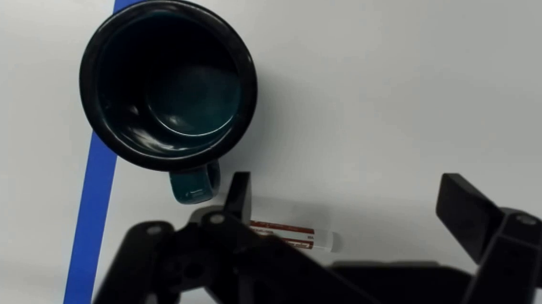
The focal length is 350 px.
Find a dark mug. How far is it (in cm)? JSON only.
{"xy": [170, 88], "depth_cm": 28.0}
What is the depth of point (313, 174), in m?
0.318
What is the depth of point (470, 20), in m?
0.304
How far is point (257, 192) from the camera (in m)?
0.318
